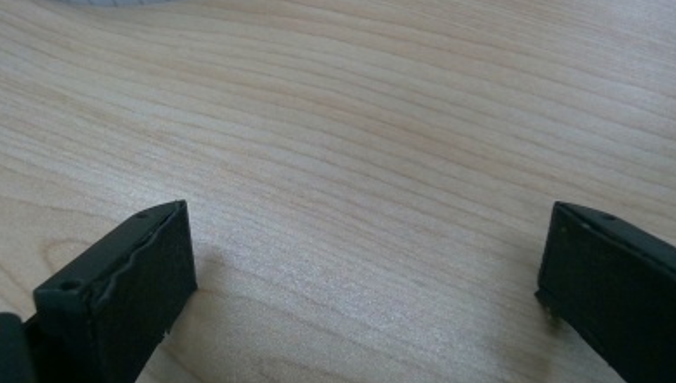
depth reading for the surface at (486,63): 13 centimetres
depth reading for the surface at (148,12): 14 centimetres
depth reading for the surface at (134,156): 11 centimetres
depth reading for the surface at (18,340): 5 centimetres
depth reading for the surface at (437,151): 11 centimetres
